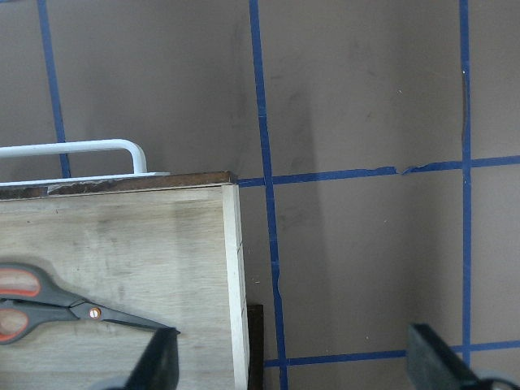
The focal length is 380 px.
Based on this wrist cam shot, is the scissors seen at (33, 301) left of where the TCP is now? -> Yes.
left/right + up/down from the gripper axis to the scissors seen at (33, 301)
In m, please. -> 0.225 left, then 0.057 down
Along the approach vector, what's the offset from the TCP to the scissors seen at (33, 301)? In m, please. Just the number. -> 0.184
